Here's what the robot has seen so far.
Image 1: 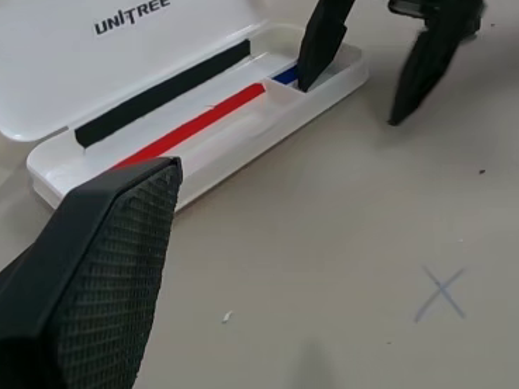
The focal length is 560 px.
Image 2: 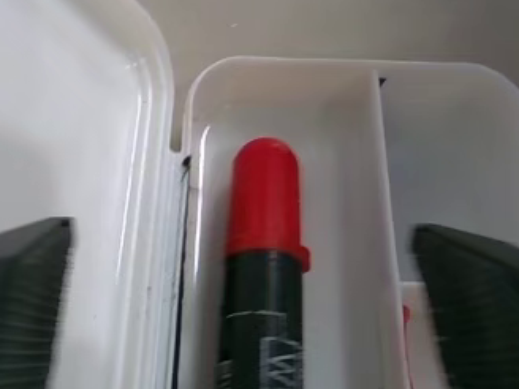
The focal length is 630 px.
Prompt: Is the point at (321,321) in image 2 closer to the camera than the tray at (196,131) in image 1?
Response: yes

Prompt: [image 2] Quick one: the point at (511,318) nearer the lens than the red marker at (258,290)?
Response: yes

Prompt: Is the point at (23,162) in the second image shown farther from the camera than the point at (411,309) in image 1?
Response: no

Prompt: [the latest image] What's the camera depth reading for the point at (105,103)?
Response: approx. 152 millimetres

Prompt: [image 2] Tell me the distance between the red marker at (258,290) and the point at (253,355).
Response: approx. 14 millimetres

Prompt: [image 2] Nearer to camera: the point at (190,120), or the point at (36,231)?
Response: the point at (36,231)

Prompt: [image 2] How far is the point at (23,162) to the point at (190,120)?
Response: approx. 51 millimetres

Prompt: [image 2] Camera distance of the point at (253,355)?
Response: approx. 126 millimetres

